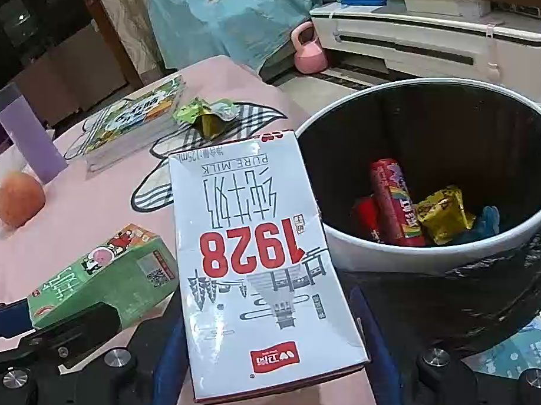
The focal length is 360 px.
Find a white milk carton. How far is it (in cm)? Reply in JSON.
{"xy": [267, 315], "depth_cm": 9.7}
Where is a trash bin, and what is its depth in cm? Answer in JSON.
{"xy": [487, 139], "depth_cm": 27.3}
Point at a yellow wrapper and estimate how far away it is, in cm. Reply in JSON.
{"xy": [441, 213], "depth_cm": 30.3}
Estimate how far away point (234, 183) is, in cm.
11.9
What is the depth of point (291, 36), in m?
1.668
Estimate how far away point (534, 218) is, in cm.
14.1
